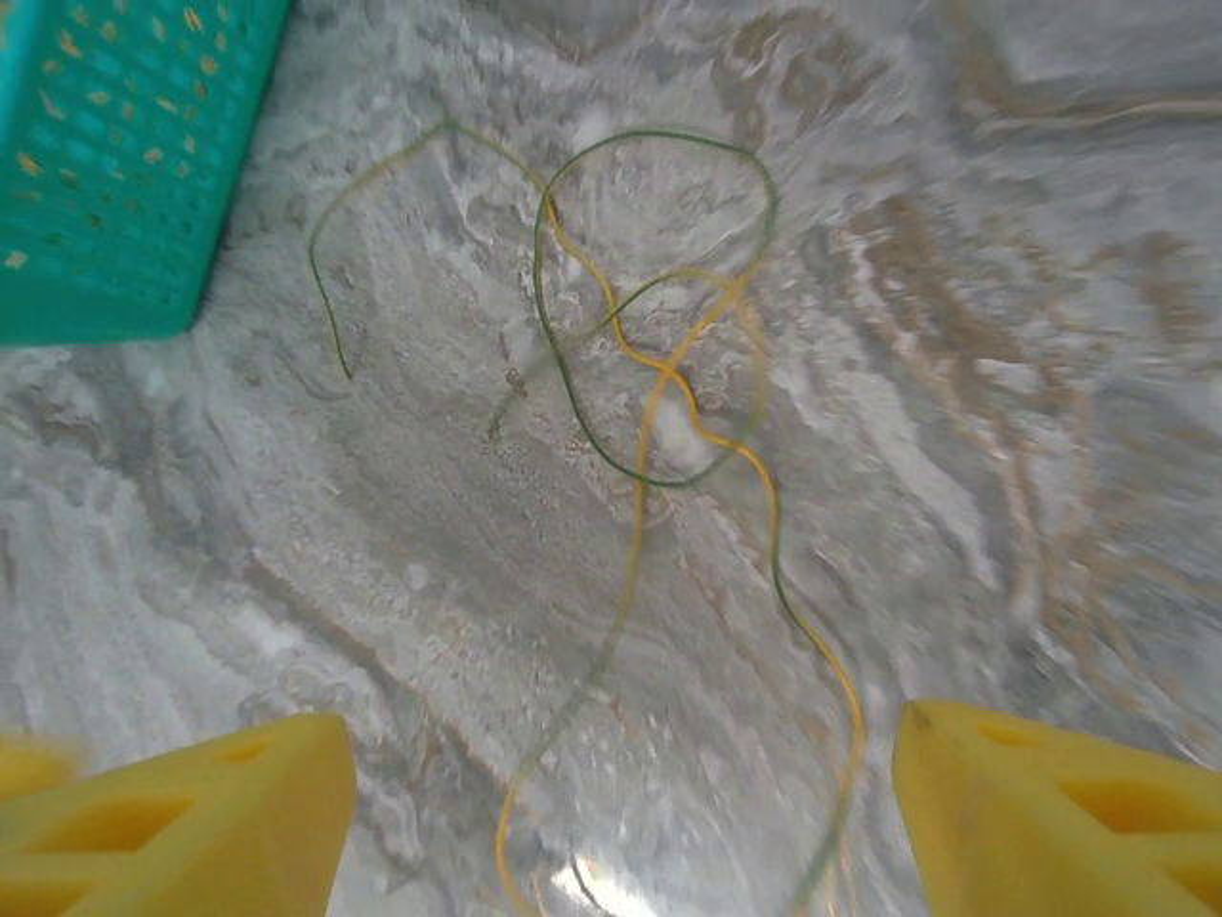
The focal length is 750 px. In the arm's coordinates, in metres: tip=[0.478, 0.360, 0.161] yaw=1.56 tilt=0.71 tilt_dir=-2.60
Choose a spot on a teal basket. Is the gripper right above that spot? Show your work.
Teal basket: pixel (128, 96)
Spot straight below the gripper: (812, 640)
Error right in the picture: about -0.218 m
Error up in the picture: about 0.193 m
Picture right, in the arm's axes = (cos(yaw), sin(yaw)) = (cos(1.56), sin(1.56)) = (0.011, 1.000)
Picture up, in the arm's axes = (-sin(yaw), cos(yaw)) = (-1.000, 0.011)
Move = error right * picture right + error up * picture up = -0.218 * (0.011, 1.000) + 0.193 * (-1.000, 0.011) = (-0.195, -0.216) m
New position = tip + move = (0.478, 0.360) + (-0.195, -0.216) = (0.283, 0.144) m
Distance to move = sqrt((-0.195)^2 + (-0.216)^2) = 0.291 m
Lined up (within 0.02 m)? 0.291 >= 0.02, so no
